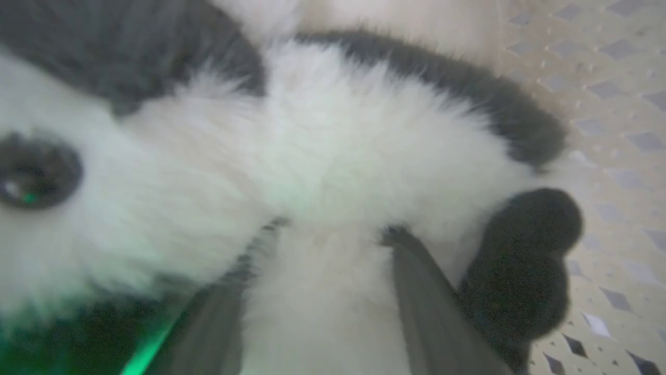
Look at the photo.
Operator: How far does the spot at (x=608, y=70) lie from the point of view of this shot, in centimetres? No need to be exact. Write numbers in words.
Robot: twelve centimetres
